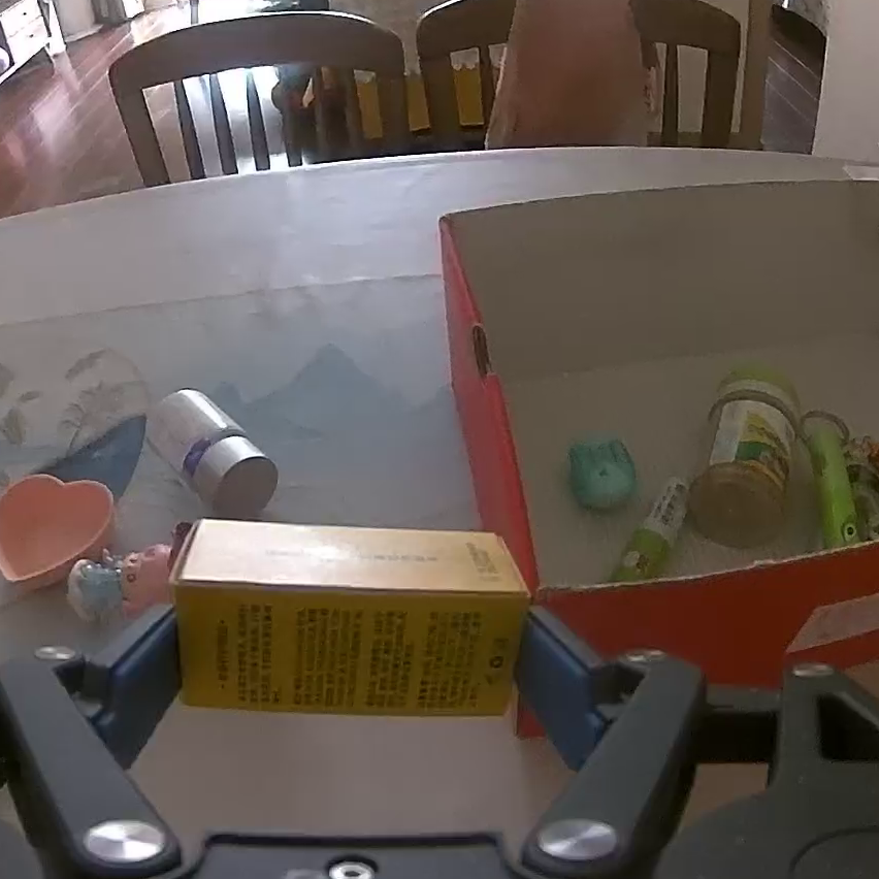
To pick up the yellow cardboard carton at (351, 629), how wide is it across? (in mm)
33 millimetres

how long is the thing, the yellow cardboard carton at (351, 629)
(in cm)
5.5 centimetres

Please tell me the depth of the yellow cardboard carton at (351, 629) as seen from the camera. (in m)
0.118 metres

